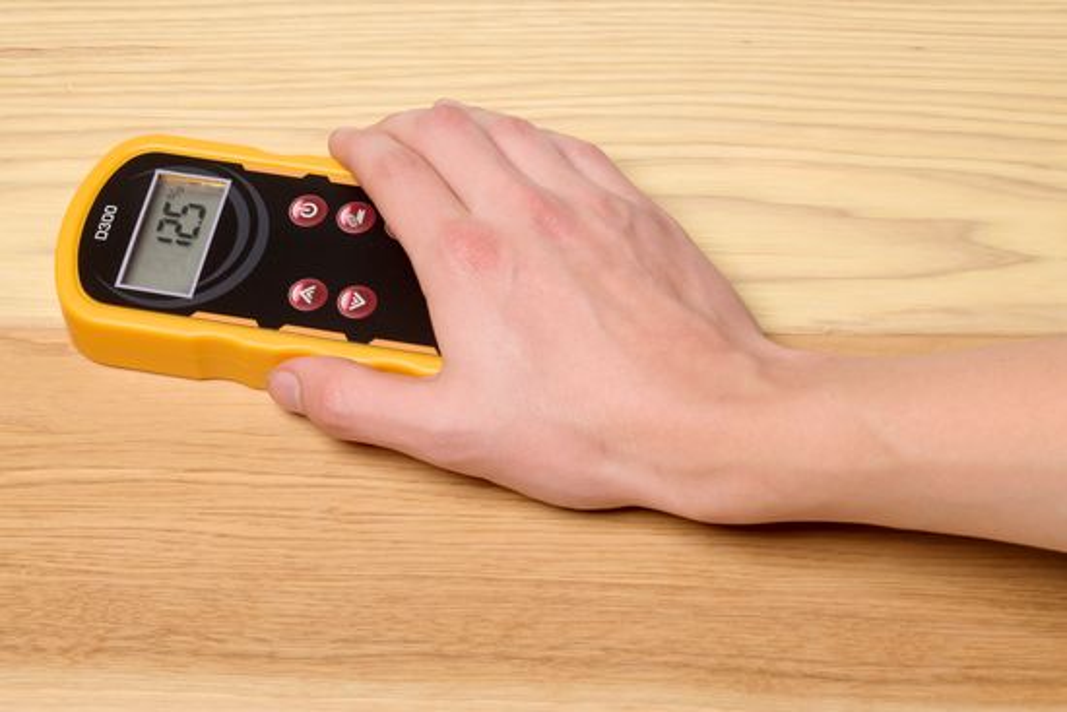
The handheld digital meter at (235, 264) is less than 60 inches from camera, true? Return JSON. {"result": true}
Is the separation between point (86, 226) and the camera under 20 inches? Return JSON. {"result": false}
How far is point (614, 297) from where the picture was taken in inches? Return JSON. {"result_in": 25.7}
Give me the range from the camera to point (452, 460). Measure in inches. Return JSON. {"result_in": 25.1}
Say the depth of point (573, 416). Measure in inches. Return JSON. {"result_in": 24.7}
